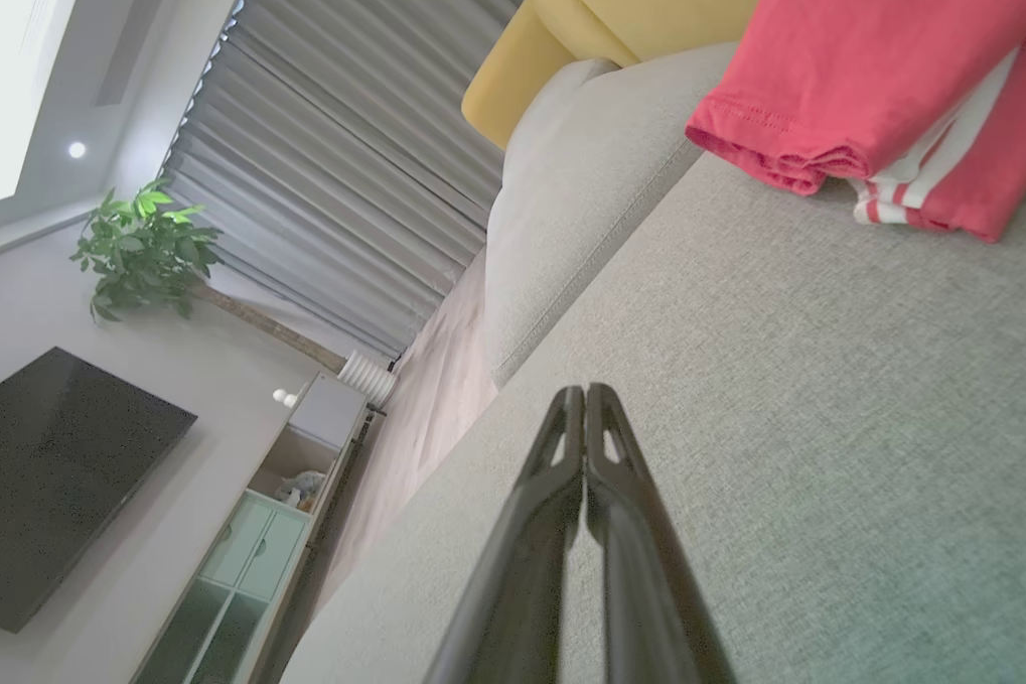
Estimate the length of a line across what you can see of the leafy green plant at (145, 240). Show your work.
True span ~ 70.9 cm
Opposite edges: (143, 186), (148, 307)
Span in pixels = sqrt((148 - 143)**2 + (307 - 186)**2) = 121 px
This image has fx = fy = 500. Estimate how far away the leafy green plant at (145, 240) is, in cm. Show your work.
Distance from the camera = focal length * true span / span in pixels = 500 * 70.9 / 121 = 293.0 cm
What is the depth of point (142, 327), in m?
2.798
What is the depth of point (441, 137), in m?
3.380
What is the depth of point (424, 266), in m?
3.807
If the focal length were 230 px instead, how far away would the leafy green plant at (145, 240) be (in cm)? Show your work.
Distance from the camera = focal length * true span / span in pixels = 230 * 70.9 / 121 = 134.8 cm
